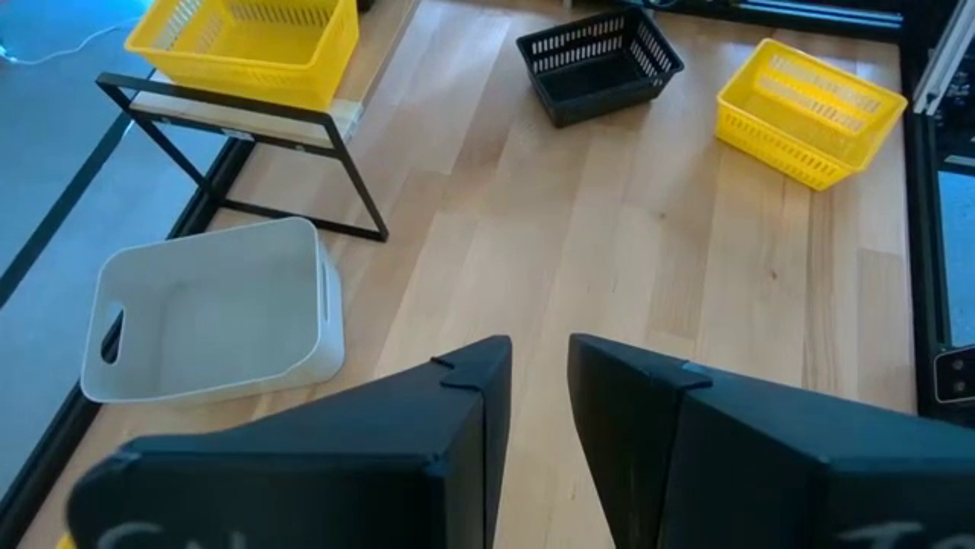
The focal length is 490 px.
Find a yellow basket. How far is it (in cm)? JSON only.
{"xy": [808, 116], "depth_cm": 58.4}
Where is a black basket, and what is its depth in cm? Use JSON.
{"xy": [604, 61], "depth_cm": 63.4}
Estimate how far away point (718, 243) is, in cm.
51.6
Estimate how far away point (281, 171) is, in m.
0.595
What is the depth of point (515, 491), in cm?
42.4
